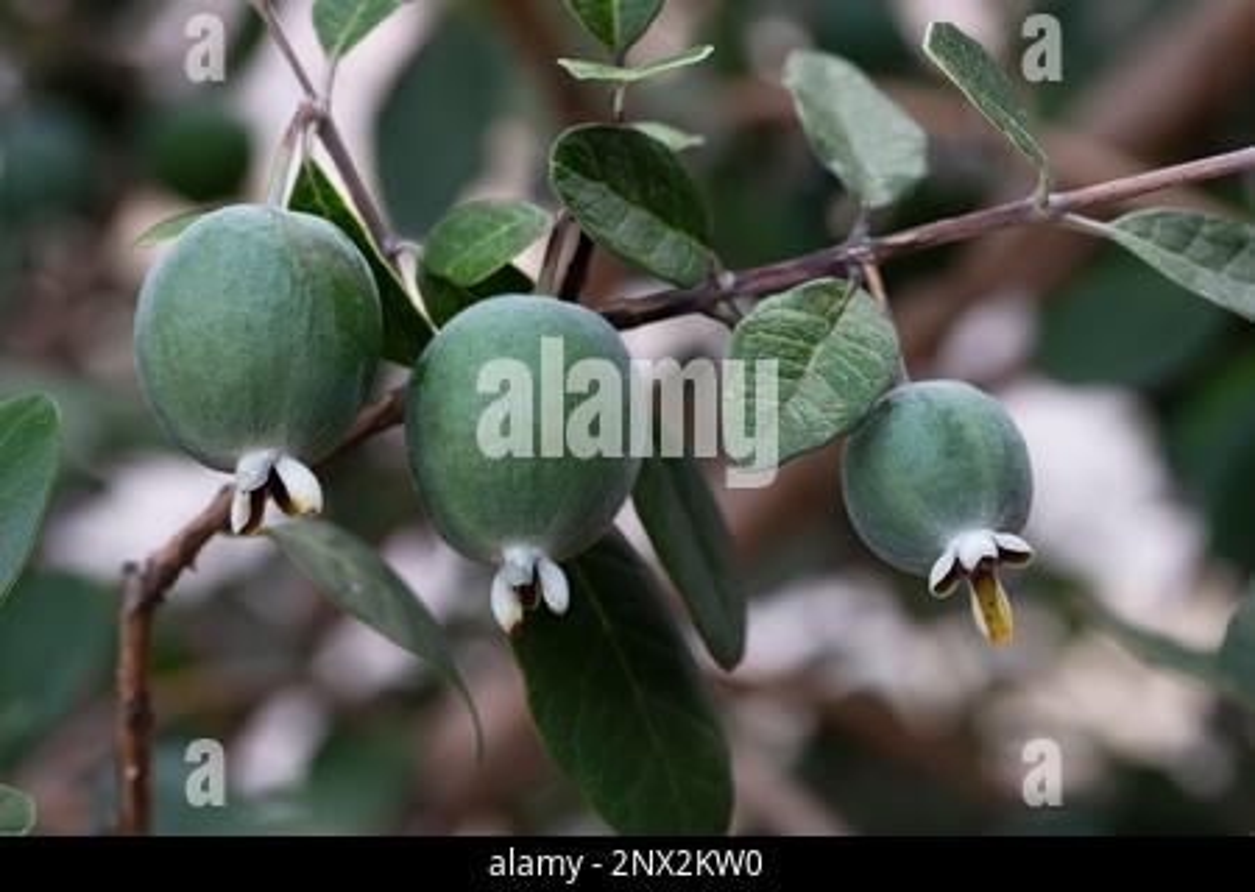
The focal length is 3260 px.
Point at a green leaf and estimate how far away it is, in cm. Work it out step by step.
Pixel: (626, 701)
Endpoints: (570, 564), (681, 832)
Apparent size = sqrt((681 - 570)^2 + (832 - 564)^2) = 290 px
Actual size ≈ 5.0 cm
Distance from the camera = focal length * actual size / apparent size = 3260 * 5.0 / 290 = 56.2 cm
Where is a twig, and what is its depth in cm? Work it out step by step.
Pixel: (146, 606)
Endpoints: (118, 829), (397, 388)
Apparent size = sqrt((397 - 118)^2 + (829 - 388)^2) = 522 px
Actual size ≈ 8.9 cm
Distance from the camera = focal length * actual size / apparent size = 3260 * 8.9 / 522 = 55.6 cm
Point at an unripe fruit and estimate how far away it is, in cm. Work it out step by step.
Pixel: (539, 461)
Endpoints: (511, 296), (520, 623)
Apparent size = sqrt((520 - 511)^2 + (623 - 296)^2) = 327 px
Actual size ≈ 4.6 cm
Distance from the camera = focal length * actual size / apparent size = 3260 * 4.6 / 327 = 45.9 cm
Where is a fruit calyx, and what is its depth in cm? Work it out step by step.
Pixel: (983, 578)
Endpoints: (971, 531), (997, 645)
Apparent size = sqrt((997 - 971)^2 + (645 - 531)^2) = 117 px
Actual size ≈ 1.7 cm
Distance from the camera = focal length * actual size / apparent size = 3260 * 1.7 / 117 = 47.4 cm
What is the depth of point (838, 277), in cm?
50.3
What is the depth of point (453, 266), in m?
0.504
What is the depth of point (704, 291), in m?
0.506
